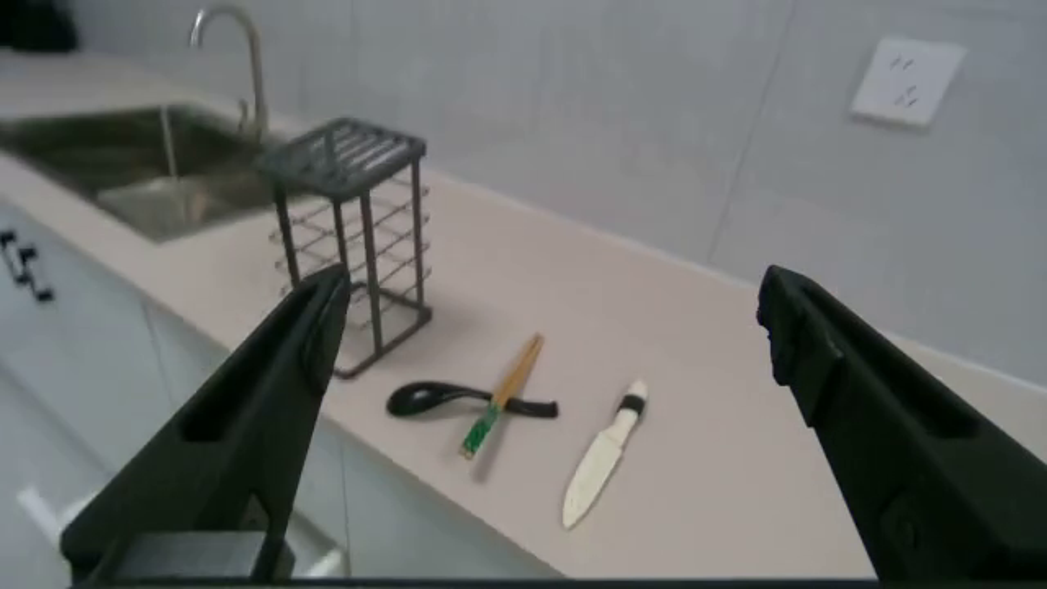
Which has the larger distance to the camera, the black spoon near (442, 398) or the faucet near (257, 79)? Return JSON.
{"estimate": "faucet"}

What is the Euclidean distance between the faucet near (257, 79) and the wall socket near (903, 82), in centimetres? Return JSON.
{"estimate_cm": 109.9}

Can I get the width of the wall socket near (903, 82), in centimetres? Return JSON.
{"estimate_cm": 9.6}

